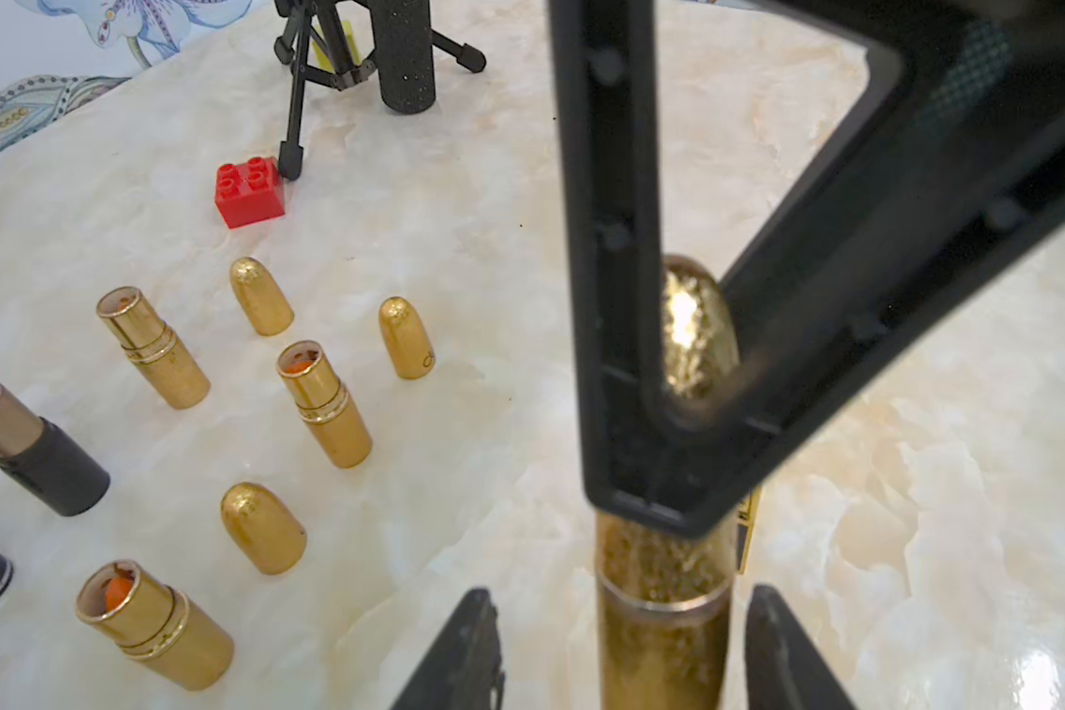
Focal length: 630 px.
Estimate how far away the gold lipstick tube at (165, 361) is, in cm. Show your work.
Real size ≈ 5.9 cm
Edge pixels: (107, 293), (199, 401)
Size in pixels = sqrt((199 - 107)^2 + (401 - 293)^2) = 142 px
Distance from the camera = focal length * real size / size in pixels = 630 * 5.9 / 142 = 26.2 cm
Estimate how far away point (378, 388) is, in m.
0.298
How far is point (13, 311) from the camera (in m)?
0.340
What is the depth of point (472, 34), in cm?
55.0
